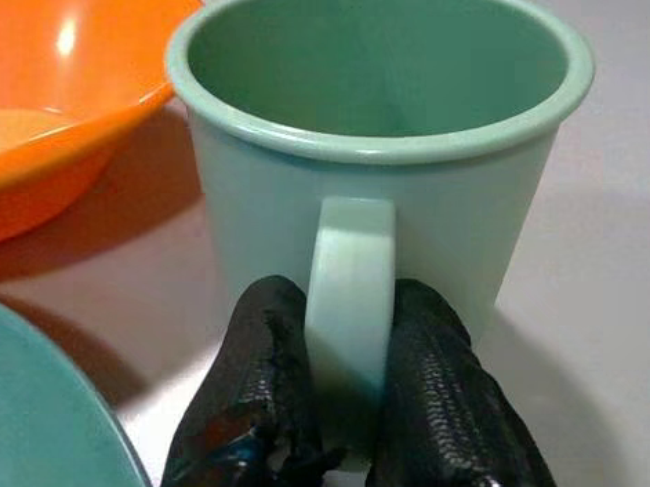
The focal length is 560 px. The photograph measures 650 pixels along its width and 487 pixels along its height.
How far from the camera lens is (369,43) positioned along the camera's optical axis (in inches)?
6.06

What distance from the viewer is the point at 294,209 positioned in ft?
0.315

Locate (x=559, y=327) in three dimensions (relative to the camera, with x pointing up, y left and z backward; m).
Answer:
(-0.026, -0.071, -0.174)

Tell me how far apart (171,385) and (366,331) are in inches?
3.86

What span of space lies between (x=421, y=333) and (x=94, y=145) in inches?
4.24

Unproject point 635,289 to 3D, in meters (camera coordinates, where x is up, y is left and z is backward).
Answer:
(-0.015, -0.101, -0.187)

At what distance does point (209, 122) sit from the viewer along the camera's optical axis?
3.69 inches

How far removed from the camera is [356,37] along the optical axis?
0.502ft

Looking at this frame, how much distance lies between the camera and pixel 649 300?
0.183 m

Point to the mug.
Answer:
(384,135)

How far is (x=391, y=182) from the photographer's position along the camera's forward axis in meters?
0.086

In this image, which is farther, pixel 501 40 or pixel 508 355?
pixel 508 355

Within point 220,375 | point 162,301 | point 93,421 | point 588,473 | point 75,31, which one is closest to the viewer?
point 220,375

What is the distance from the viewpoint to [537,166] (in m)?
0.103

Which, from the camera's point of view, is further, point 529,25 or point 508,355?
point 508,355

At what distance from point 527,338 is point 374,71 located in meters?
0.091

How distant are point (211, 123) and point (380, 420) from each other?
0.054 metres

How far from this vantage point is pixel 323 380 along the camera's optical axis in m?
0.075
